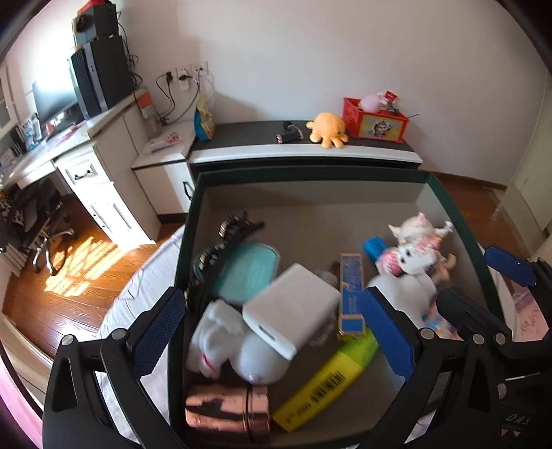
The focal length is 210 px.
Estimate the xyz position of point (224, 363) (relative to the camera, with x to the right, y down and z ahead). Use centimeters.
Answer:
(-3.1, 9.2, 12.0)

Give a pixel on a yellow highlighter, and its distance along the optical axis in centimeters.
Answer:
[328,380], 12.0 centimeters

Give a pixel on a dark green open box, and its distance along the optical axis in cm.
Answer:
[193, 214], 17.5 cm

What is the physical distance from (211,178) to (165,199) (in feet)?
3.104

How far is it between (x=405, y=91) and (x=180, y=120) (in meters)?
1.356

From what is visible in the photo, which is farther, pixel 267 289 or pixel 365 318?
pixel 267 289

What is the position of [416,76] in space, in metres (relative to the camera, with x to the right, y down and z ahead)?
(0.884, -0.919, 0.809)

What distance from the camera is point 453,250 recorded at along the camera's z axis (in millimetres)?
171

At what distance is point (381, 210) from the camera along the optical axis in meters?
0.236

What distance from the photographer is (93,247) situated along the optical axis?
105.1 centimetres

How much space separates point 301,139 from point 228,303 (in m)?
0.926

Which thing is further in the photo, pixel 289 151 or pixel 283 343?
pixel 289 151

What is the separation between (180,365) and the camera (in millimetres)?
104

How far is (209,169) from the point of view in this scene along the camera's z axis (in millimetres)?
895

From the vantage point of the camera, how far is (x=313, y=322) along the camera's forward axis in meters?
0.108

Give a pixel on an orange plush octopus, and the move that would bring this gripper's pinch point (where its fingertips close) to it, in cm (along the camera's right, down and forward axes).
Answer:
[328, 129], offset (25.7, -47.3, 72.9)

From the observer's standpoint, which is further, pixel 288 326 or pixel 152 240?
pixel 152 240

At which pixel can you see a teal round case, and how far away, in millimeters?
(245, 269), 157 millimeters

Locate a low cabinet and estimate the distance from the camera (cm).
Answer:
(304, 152), 85.6 cm

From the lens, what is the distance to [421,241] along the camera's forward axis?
13.4 centimetres

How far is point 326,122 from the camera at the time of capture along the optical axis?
2.781 ft

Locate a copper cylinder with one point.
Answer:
[227,411]

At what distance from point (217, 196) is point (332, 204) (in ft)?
0.426
